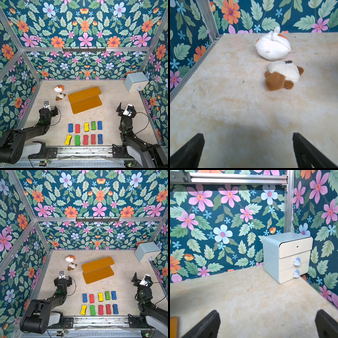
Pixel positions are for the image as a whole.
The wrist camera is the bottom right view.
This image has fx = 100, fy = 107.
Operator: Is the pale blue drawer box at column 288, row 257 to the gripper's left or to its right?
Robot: right
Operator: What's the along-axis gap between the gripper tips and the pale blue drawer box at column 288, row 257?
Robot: 11.3 inches
